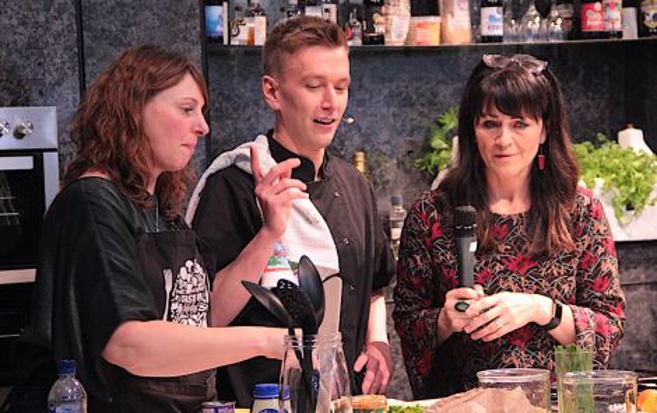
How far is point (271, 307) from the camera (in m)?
2.074
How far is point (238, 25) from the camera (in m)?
4.805
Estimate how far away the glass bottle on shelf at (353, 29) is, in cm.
501.2
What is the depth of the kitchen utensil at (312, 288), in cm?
218.6
